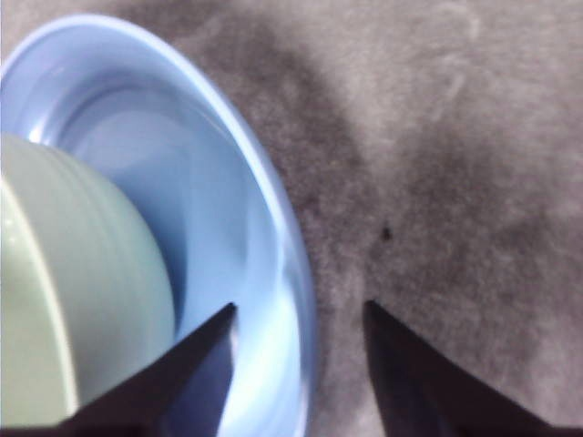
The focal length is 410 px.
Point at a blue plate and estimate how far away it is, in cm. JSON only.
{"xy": [97, 90], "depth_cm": 16.2}
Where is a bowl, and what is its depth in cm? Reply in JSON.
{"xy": [87, 311], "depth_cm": 10.4}
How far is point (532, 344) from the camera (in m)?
0.10
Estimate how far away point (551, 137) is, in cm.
9.2
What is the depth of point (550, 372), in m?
0.10
